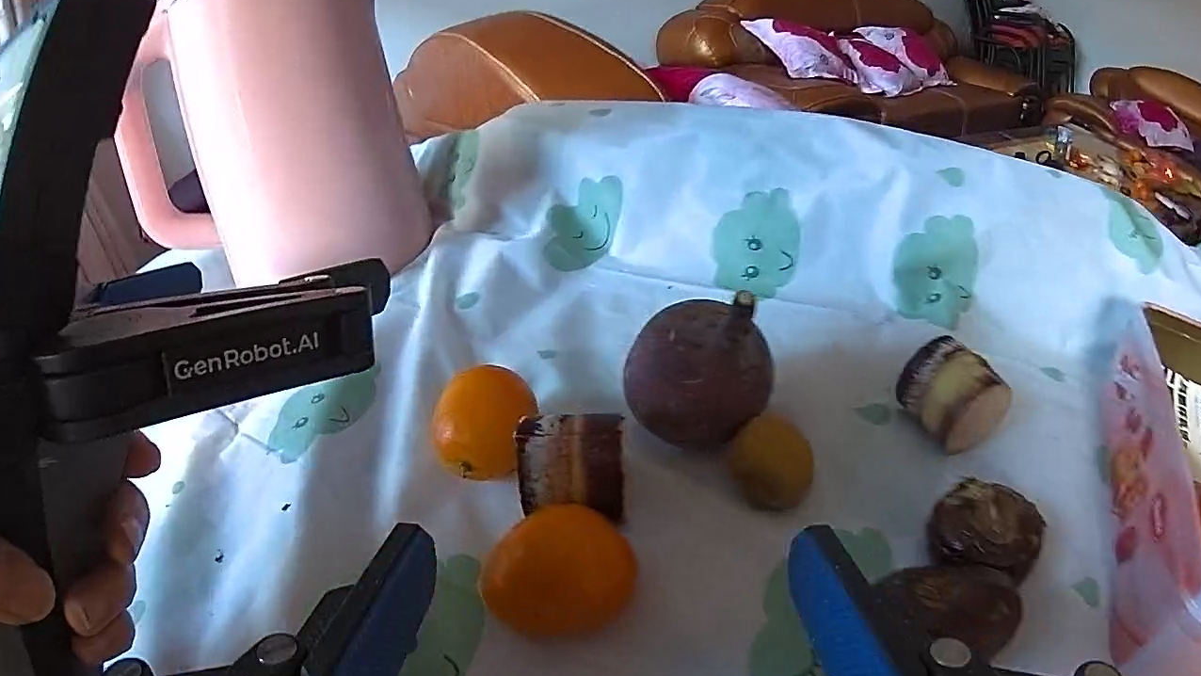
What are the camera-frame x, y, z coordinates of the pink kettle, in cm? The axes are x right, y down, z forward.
-16.8, -14.4, 24.9
